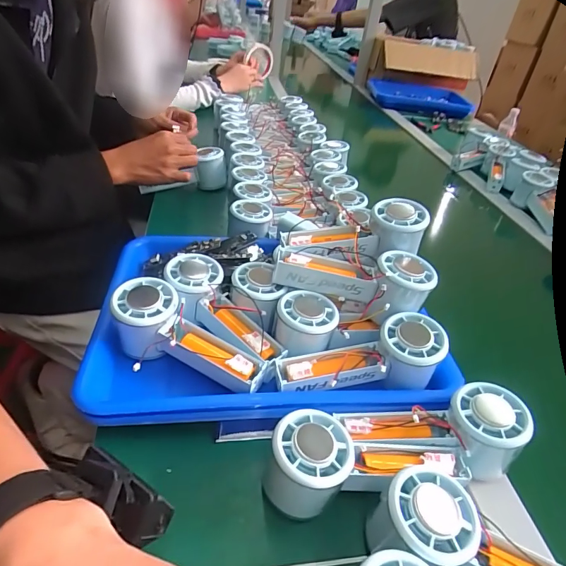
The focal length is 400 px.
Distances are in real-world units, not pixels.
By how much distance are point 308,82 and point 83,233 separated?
6.893 feet

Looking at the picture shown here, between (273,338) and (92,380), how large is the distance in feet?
0.517

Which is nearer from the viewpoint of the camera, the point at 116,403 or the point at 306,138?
the point at 116,403

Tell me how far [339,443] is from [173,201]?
0.573m

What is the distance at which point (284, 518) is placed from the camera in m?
0.300

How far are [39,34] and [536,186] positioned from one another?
861 mm

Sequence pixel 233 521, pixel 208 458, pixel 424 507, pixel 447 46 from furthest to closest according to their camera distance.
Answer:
1. pixel 447 46
2. pixel 208 458
3. pixel 233 521
4. pixel 424 507

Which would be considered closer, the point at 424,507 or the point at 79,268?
the point at 424,507

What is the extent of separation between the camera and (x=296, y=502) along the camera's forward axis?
0.971 feet

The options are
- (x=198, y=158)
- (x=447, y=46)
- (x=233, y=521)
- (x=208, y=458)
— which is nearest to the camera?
(x=233, y=521)

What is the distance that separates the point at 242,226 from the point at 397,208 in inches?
8.19

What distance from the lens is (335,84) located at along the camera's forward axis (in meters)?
2.242

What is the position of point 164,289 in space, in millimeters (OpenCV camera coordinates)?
(-111, 6, 379)

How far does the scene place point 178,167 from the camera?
0.648 meters

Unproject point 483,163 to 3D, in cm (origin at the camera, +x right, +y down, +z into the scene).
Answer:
(44.7, -26.7, 90.4)

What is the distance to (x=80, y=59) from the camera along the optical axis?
742 mm

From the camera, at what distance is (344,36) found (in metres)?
1.810

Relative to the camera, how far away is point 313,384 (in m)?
0.352

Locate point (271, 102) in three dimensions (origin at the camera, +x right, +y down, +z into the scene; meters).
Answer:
(-0.029, -0.449, 1.008)

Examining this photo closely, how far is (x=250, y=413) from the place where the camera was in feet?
1.092

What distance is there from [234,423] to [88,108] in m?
0.766

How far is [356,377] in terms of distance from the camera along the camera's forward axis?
0.361 meters

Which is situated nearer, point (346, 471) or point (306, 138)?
point (346, 471)
